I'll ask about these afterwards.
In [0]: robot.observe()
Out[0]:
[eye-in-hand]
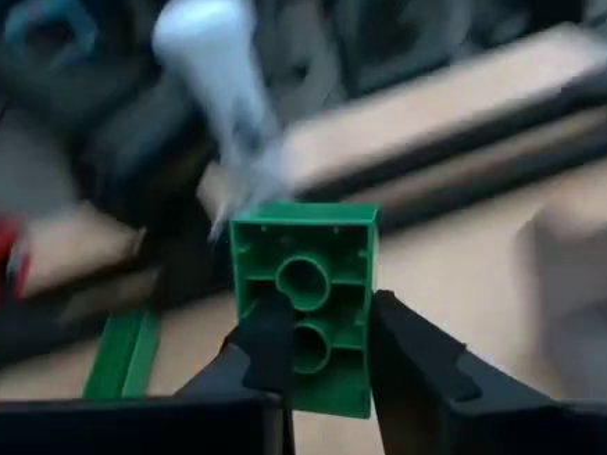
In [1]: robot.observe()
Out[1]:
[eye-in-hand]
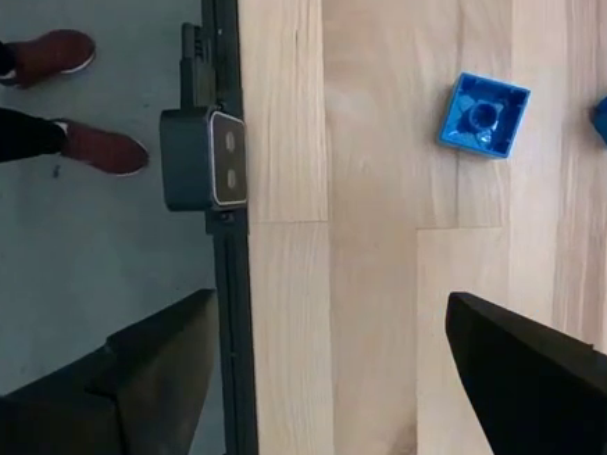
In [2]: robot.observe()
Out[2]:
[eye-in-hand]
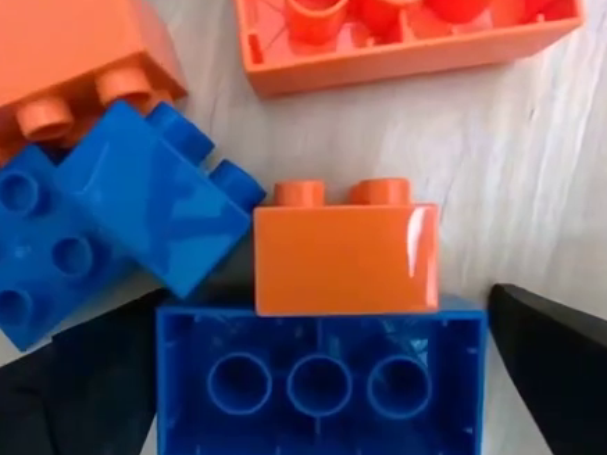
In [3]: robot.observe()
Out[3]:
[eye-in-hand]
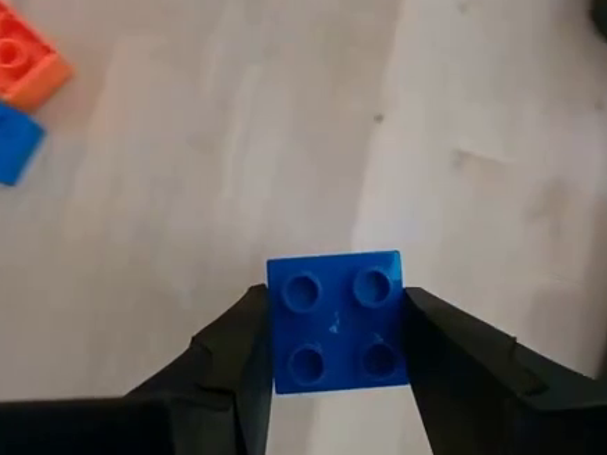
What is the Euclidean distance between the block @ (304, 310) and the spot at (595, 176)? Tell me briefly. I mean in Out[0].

About 0.300 meters, straight-line.

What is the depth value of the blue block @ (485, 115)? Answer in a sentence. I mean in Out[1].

Its depth is about 0.210 meters.

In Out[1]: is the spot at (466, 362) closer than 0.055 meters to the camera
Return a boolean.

false

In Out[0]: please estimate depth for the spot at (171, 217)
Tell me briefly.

Close to 0.286 meters.

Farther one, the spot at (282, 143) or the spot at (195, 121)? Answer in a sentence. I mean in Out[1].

The spot at (282, 143) is farther.

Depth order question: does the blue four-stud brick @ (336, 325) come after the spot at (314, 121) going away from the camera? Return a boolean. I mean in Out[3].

false

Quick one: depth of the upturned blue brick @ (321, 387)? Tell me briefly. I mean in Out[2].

0.082 meters, roughly.

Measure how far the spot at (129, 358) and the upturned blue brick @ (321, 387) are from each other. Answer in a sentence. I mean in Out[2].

My estimate is 0.035 meters.

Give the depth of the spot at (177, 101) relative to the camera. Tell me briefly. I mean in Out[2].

0.095 meters.

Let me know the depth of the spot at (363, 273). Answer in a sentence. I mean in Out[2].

It's about 0.069 meters away.

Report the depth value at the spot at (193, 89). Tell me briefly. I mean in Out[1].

Depth: 0.208 meters.

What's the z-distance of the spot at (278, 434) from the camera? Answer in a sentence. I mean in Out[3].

I'd say 0.225 meters.

